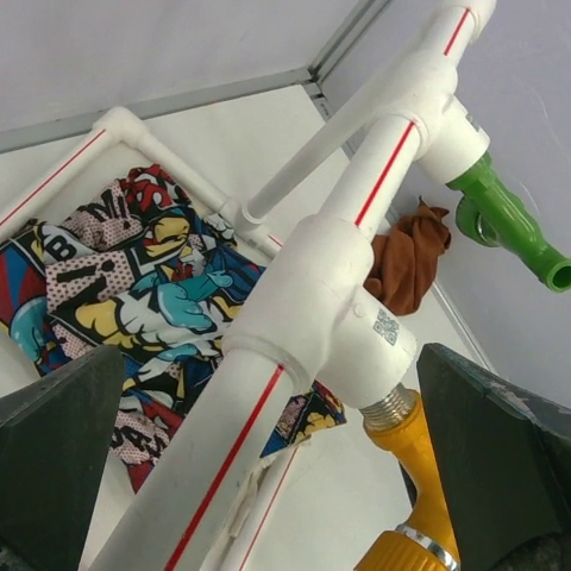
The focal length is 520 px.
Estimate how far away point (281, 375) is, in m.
0.158
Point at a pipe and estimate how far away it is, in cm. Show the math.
Pixel: (169, 528)
Edges: (164, 453), (234, 498)
Size in the image = √((234 − 164)² + (498 − 453)²) = 83 px
True size ≈ 2.2 cm
Depth = focal length × true size ÷ size in the image = 520 × 2.2 ÷ 83 = 13.8 cm
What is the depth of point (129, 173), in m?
0.600
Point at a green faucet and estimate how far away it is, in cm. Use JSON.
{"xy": [494, 220], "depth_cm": 28.9}
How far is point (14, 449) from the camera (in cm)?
8.7
